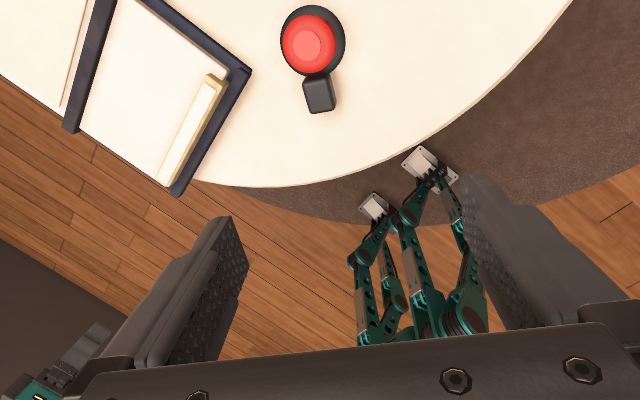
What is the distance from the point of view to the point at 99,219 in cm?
198.0

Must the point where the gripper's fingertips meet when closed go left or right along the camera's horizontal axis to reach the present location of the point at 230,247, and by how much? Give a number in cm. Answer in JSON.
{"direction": "left", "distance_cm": 4.8}

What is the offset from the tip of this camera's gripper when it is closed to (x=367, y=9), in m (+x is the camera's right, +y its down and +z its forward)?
(0.062, -0.303, 0.397)

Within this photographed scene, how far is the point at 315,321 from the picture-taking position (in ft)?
6.678

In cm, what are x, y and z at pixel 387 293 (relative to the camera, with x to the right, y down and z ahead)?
(24.0, 33.2, 127.2)

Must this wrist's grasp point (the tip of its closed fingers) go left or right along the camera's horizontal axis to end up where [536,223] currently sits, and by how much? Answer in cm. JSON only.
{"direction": "right", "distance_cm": 5.0}

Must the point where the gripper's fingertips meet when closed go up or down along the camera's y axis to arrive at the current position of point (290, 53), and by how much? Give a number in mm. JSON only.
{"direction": "up", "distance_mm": 243}

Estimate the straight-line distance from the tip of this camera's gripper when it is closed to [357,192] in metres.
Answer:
1.413

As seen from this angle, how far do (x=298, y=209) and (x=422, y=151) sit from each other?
0.615m

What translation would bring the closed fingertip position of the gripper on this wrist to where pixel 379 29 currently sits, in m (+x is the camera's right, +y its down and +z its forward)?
(0.082, -0.277, 0.407)

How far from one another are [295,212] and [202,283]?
5.127 ft

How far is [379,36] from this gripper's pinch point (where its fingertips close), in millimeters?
498

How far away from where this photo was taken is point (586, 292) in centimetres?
7.6

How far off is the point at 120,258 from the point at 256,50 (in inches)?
75.99

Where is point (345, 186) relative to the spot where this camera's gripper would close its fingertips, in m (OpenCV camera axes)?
(0.100, -0.069, 1.401)

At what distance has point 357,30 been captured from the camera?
0.567m

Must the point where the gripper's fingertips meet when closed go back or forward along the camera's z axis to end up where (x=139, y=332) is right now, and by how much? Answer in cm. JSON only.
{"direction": "back", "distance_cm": 5.7}

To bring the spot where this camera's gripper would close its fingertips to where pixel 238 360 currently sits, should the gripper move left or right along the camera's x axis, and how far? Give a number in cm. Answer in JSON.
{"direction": "left", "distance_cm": 2.7}

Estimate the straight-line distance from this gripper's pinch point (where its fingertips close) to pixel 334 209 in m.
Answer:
1.472

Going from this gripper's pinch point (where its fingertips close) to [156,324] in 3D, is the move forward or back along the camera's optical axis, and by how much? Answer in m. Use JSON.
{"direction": "back", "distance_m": 0.054}
